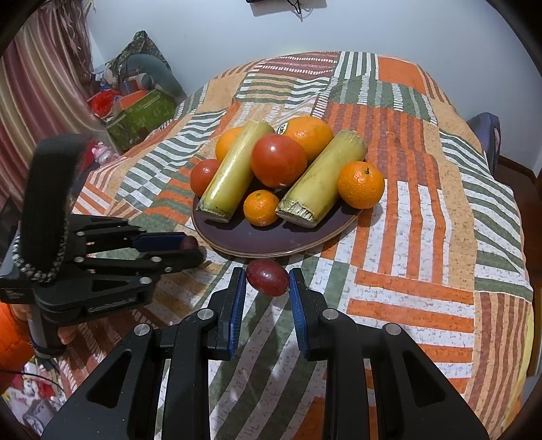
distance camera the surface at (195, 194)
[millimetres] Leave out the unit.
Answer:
237
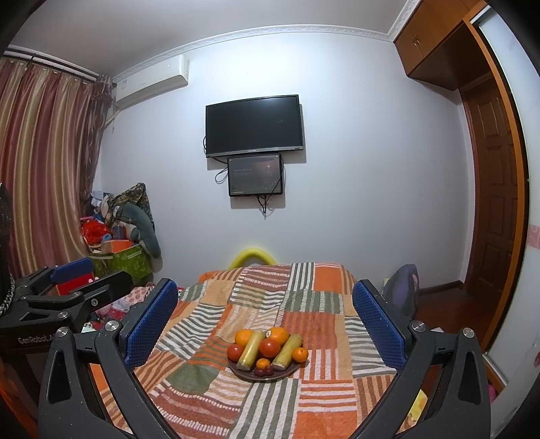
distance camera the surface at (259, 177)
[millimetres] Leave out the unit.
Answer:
1440
